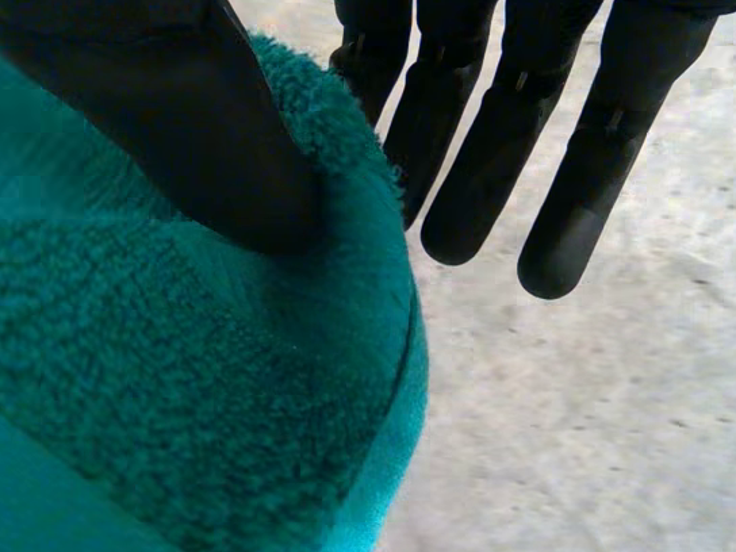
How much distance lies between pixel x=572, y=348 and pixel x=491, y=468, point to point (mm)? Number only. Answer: 154
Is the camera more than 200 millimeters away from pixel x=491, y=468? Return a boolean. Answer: True
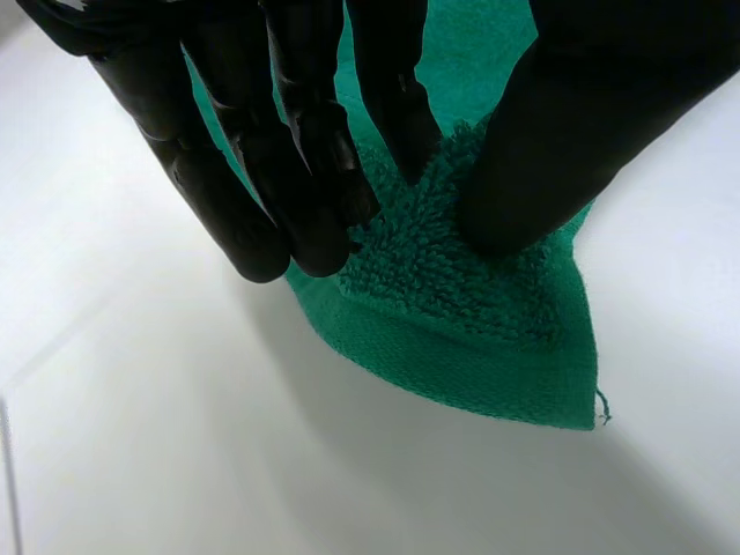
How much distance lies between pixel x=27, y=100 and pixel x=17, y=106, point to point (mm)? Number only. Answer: 11
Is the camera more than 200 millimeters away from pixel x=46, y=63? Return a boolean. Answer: True
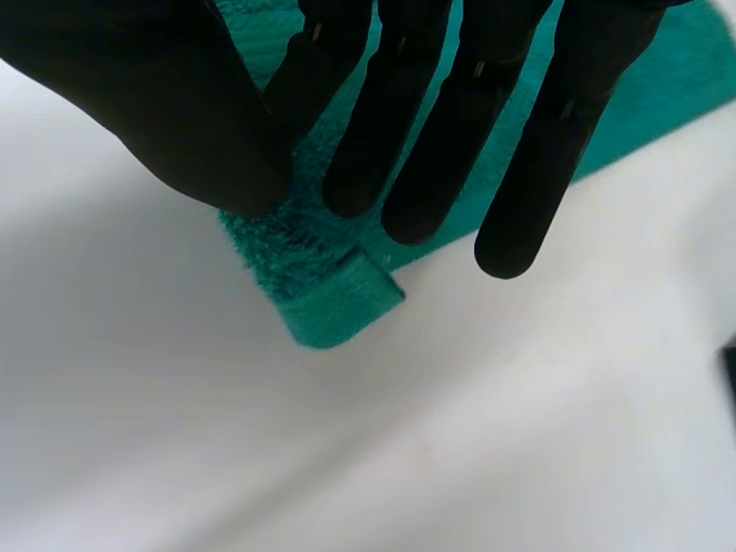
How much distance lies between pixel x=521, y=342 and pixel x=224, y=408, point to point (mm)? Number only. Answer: 134
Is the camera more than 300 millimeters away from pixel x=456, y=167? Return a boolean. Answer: False
